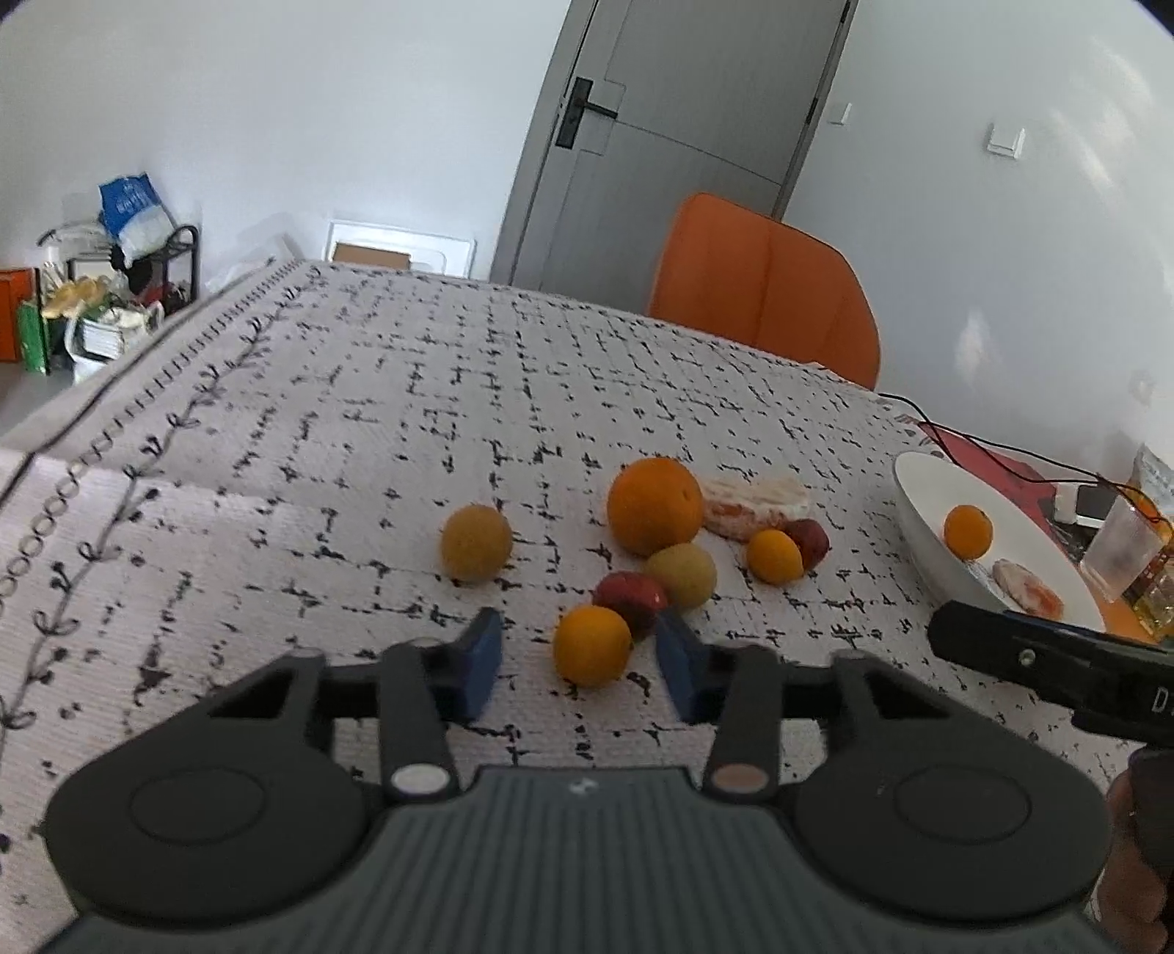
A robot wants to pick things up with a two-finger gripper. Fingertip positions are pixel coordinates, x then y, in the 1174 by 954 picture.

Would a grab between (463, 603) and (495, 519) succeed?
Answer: Yes

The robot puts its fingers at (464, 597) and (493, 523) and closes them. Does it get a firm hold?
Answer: Yes

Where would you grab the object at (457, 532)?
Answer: [[390, 555], [551, 556]]

